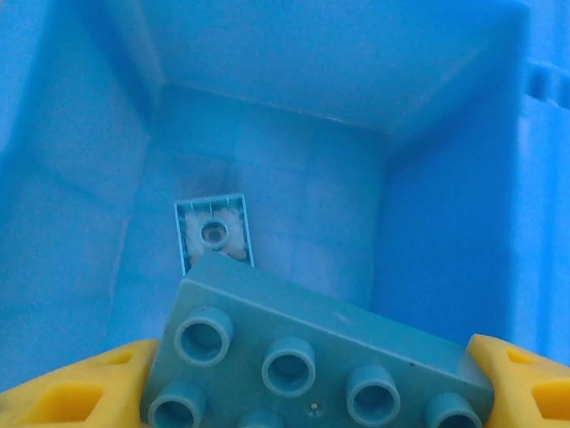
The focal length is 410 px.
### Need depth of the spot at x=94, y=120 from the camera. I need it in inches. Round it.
6 in

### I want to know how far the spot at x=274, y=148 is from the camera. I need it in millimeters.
214 mm

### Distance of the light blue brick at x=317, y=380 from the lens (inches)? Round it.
3 in

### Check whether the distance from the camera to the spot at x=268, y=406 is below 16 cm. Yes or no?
yes

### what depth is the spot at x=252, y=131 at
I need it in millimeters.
215 mm

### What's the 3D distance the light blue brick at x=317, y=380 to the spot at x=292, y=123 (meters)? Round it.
0.16 m

